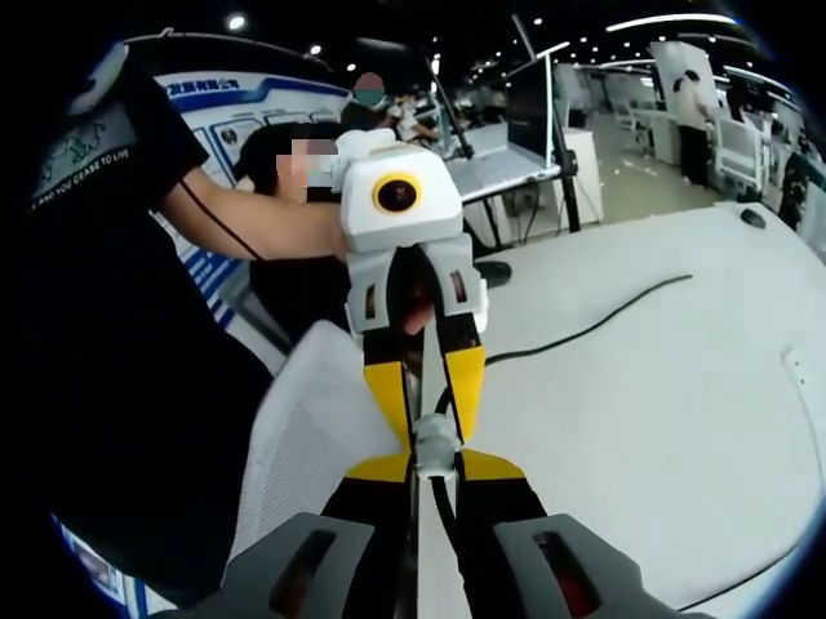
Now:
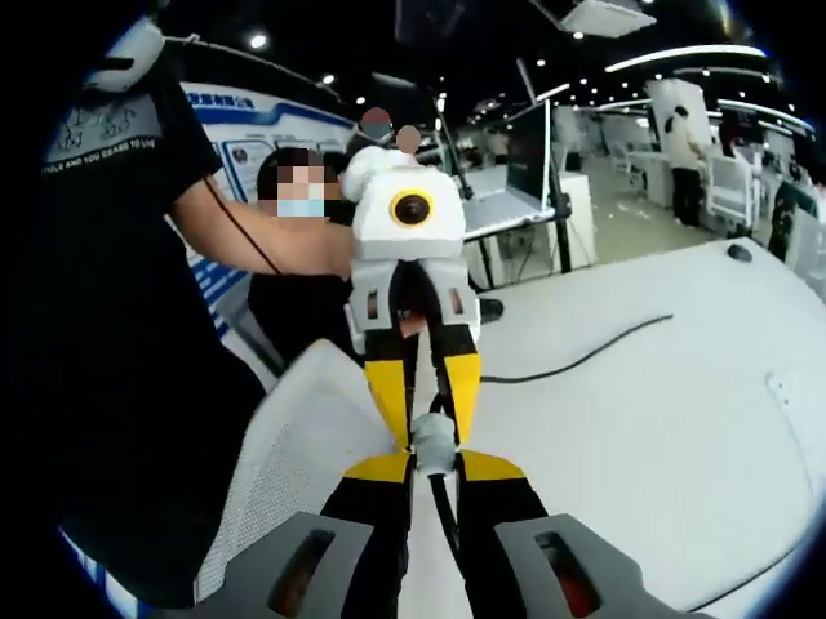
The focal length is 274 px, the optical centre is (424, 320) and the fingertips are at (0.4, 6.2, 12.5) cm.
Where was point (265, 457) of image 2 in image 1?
[275, 446]
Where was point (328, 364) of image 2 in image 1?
[331, 345]
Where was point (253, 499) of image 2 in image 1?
[267, 491]
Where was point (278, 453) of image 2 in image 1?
[288, 439]
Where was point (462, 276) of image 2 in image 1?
[465, 256]
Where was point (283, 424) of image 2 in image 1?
[290, 411]
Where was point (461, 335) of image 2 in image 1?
[464, 327]
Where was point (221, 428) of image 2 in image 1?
[230, 419]
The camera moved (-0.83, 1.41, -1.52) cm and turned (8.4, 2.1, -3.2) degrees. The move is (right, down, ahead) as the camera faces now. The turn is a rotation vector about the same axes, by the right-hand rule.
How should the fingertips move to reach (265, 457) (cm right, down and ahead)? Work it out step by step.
In image 1: (275, 446)
Lens distortion: too large to triangulate
Depth ~ 22.2 cm
Right of the camera ~ -16.5 cm
Down from the camera ~ 14.2 cm
From the fingertips = (right, down, depth) - fingertips = (-16.5, 14.2, 22.2) - (0.4, 6.2, 12.5) = (-16.9, 8.0, 9.7) cm
Between the fingers? no
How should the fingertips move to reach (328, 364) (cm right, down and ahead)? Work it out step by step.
In image 1: (331, 345)
Lens distortion: too large to triangulate
Depth ~ 32.8 cm
Right of the camera ~ -12.2 cm
Down from the camera ~ 5.6 cm
From the fingertips = (right, down, depth) - fingertips = (-12.2, 5.6, 32.8) - (0.4, 6.2, 12.5) = (-12.6, -0.6, 20.3) cm
Between the fingers? no
